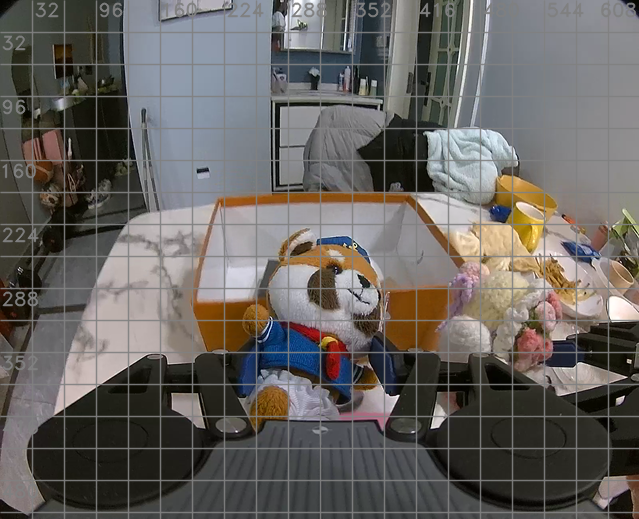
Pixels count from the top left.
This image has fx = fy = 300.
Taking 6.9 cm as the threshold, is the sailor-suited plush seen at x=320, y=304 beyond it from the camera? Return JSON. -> {"answer": true}
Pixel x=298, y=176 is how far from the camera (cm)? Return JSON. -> {"answer_cm": 178.7}
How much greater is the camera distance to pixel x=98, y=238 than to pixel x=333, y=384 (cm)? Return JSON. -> {"answer_cm": 131.5}
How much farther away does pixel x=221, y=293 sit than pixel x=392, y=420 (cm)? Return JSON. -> {"answer_cm": 30.7}
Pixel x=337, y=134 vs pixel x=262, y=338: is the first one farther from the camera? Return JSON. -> {"answer": true}
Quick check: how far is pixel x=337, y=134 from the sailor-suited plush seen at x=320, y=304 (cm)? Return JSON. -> {"answer_cm": 85.9}
